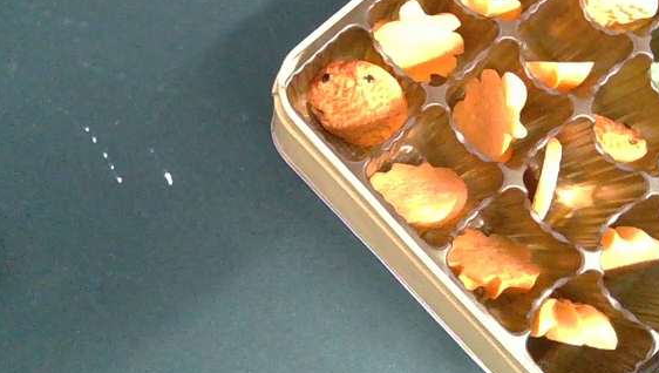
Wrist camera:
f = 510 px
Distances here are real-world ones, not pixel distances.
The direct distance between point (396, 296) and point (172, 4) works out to 17 cm.
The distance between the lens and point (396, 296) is 23 cm.
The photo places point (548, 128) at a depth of 21 cm.
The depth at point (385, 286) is 23 cm.
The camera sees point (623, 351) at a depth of 19 cm.
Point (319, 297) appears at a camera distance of 23 cm.
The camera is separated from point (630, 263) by 21 cm.
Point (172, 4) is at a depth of 24 cm.
